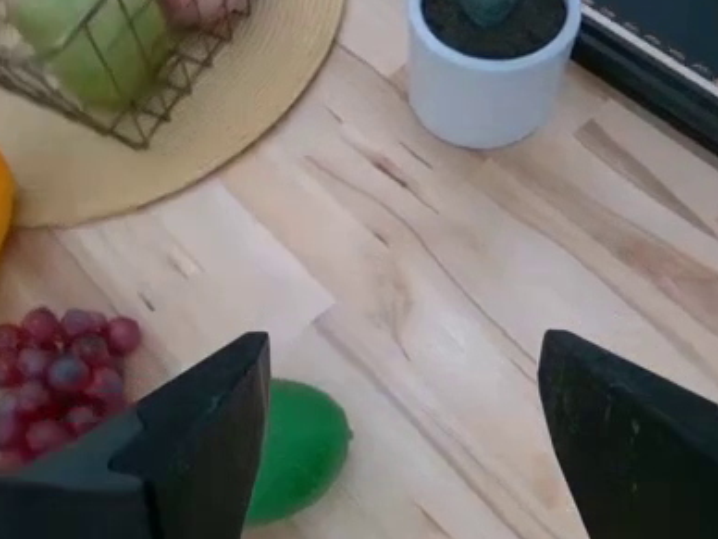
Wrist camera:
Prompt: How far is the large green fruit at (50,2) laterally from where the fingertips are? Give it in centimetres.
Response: Left by 19.0 cm

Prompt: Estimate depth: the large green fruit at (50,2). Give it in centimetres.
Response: 35.5 cm

